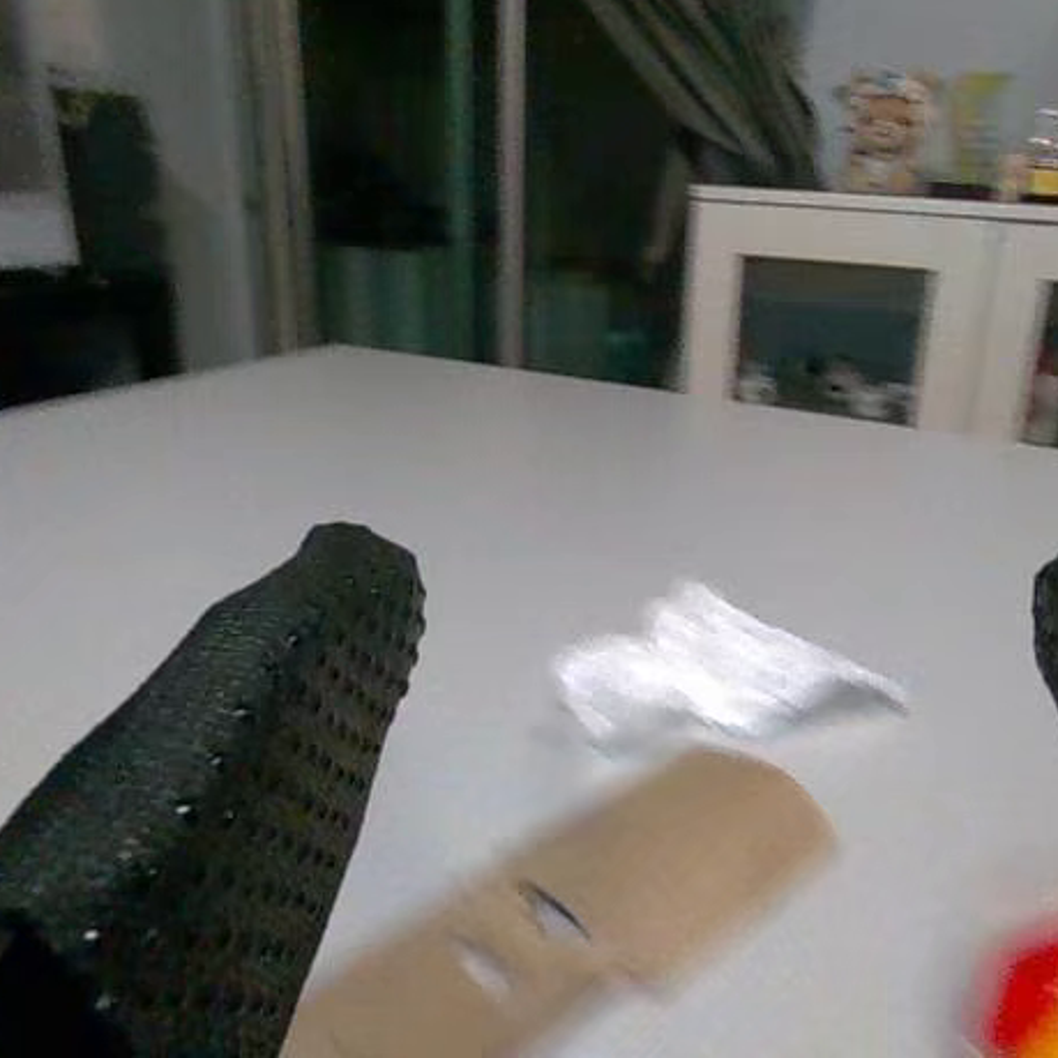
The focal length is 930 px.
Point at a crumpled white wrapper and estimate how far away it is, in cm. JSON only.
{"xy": [713, 667], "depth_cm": 37.0}
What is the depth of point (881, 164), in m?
1.218
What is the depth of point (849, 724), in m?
0.340
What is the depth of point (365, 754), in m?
0.084
